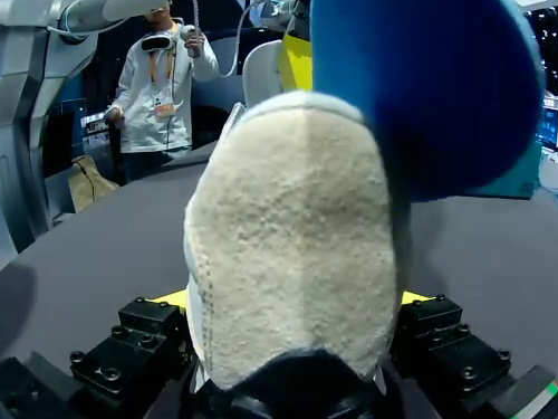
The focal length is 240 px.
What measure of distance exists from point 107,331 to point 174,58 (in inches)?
46.03

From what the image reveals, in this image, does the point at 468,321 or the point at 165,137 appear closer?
the point at 468,321

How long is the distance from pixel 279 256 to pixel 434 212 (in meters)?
0.32

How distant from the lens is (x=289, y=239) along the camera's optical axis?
49mm

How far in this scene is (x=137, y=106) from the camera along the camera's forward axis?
2.922 feet

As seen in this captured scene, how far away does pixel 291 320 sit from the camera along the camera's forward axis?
47mm

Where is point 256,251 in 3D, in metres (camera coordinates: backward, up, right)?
(-0.050, -0.009, -0.005)

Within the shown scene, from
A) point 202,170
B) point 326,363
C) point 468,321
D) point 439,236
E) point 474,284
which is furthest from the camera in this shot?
point 202,170

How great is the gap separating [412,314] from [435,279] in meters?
0.12

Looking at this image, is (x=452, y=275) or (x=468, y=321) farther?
(x=452, y=275)

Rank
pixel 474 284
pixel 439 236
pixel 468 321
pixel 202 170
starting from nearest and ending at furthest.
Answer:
pixel 468 321, pixel 474 284, pixel 439 236, pixel 202 170

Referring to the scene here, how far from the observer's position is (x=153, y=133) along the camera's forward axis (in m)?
0.95

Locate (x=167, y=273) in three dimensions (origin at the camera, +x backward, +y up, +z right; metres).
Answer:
(-0.177, -0.053, -0.093)

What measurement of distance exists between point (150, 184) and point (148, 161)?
725 millimetres

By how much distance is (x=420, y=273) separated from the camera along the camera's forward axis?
0.557 ft

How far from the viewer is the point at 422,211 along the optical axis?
28.3 centimetres

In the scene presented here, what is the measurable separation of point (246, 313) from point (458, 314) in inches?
2.99

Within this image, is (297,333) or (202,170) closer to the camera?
(297,333)

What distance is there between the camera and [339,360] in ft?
0.15

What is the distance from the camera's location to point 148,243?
0.715ft

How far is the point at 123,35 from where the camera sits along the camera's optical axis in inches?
77.90

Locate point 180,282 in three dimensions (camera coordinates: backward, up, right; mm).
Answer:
(-168, -57, -78)

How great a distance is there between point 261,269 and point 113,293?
17.0 cm
